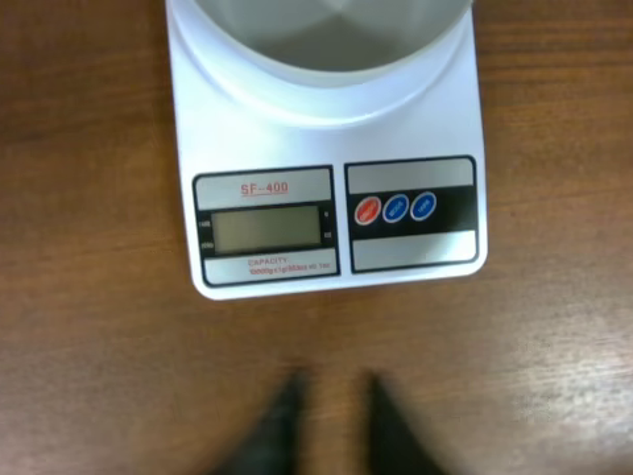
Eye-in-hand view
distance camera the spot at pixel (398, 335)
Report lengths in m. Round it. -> 0.23 meters
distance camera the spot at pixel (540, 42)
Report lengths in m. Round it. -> 0.24 meters
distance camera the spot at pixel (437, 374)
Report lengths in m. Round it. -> 0.24 meters
